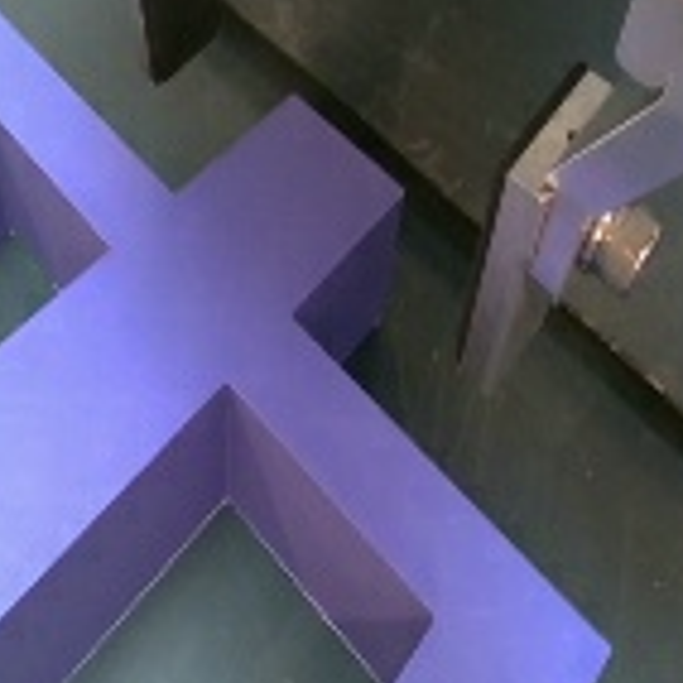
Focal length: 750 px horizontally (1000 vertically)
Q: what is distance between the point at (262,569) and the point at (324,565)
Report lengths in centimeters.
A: approximately 1.7 centimeters
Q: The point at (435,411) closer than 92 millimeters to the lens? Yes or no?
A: no
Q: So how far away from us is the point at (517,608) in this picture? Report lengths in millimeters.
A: approximately 110 millimeters
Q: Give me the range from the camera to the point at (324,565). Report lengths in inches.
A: approximately 5.0 inches
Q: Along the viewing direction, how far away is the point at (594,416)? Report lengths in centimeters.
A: approximately 16.5 centimeters
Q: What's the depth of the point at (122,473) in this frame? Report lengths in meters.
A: approximately 0.112 meters
